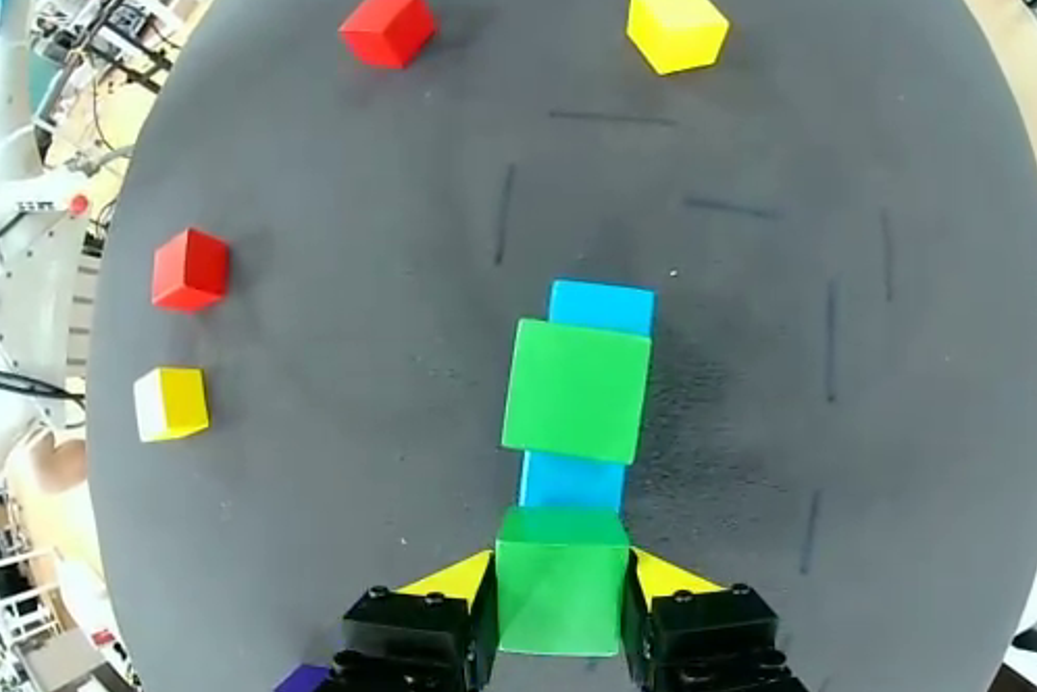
For a two-finger grasp, how wide is the green cube near column 577, row 378 in cm?
about 3.0 cm

Quick one: the green cube near column 577, row 378 or the yellow cube near column 675, row 26, which is farther out from the camera?
the yellow cube

